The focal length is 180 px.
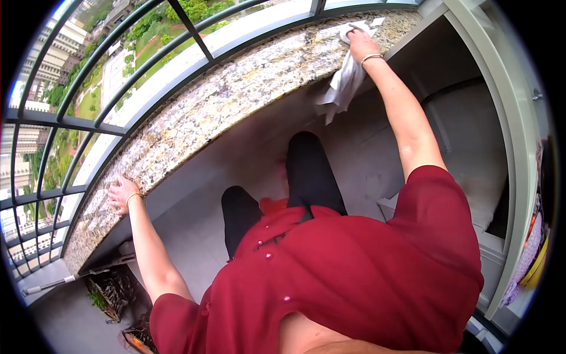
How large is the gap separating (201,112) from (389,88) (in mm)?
414

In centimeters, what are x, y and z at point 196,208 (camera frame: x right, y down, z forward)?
(-49.6, 16.3, 105.7)

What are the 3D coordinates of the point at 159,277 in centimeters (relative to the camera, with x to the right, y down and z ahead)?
(-20.8, 16.9, 24.1)

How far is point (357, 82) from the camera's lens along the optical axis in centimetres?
39.8

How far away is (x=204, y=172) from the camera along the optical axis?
3.319 feet

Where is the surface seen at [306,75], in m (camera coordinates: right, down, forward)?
(0.072, -0.250, 0.370)

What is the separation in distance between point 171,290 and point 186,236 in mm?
964

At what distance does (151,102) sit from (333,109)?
1.787 ft

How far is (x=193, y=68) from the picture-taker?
33.3cm

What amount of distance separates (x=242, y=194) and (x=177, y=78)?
487mm

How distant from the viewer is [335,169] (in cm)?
111.5

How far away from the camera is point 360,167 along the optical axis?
1048 millimetres

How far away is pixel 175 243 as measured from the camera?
3.542 feet

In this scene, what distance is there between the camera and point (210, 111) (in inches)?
15.05

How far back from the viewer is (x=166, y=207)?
3.323 feet

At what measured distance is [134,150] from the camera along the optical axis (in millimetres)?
384

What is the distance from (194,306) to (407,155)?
1.367ft
